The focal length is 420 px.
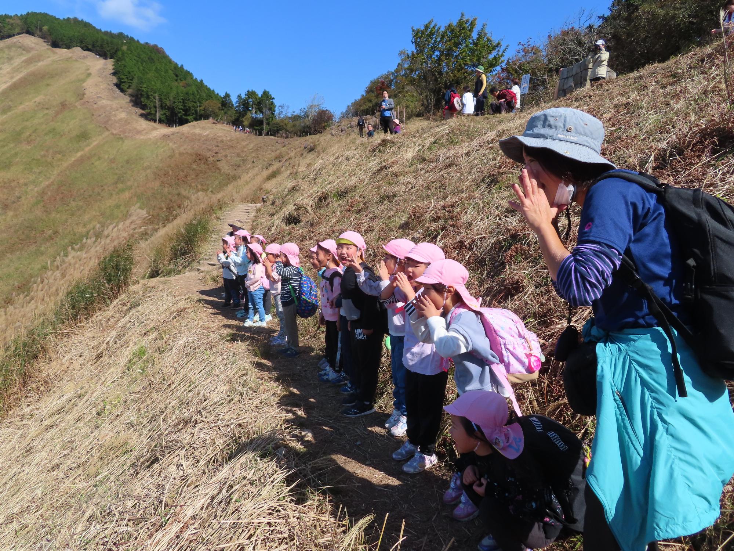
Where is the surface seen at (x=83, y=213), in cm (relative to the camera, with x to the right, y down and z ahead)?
(-1854, -401, 2766)

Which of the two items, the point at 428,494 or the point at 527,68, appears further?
the point at 527,68

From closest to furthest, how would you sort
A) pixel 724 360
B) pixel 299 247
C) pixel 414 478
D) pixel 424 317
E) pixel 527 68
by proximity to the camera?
1. pixel 724 360
2. pixel 424 317
3. pixel 414 478
4. pixel 299 247
5. pixel 527 68

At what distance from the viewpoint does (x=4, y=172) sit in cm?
3525

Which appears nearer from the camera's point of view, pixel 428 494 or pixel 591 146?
pixel 591 146

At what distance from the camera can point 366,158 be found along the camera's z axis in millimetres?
12844

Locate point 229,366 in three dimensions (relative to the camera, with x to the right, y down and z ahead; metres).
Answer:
(-1.61, 1.07, 4.97)

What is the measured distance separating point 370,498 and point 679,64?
8423 mm

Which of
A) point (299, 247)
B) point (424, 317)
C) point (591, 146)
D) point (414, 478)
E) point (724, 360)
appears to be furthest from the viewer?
point (299, 247)

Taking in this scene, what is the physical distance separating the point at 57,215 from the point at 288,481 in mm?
31647

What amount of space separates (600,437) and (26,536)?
457 centimetres

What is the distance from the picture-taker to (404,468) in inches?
129

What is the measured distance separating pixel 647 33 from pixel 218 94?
68.3 metres

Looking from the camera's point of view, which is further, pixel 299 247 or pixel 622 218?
pixel 299 247

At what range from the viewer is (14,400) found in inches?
246

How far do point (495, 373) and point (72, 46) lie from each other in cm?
10504

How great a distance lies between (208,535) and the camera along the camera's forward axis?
2.54 meters

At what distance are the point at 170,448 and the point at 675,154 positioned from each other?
19.4 feet

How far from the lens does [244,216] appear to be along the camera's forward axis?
15.3 m

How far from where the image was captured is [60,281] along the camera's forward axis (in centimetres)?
866

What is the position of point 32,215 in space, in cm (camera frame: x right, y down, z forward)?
(-2174, -387, 2752)

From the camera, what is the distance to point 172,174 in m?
32.4

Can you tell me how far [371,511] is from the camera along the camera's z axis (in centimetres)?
289
